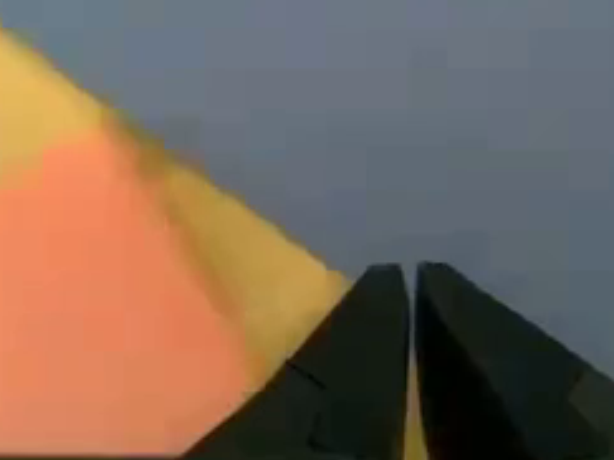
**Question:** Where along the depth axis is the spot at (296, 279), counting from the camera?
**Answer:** 125 millimeters.

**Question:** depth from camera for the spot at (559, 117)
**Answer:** 128 millimeters.

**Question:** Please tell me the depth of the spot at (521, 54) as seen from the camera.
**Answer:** 131 millimeters.

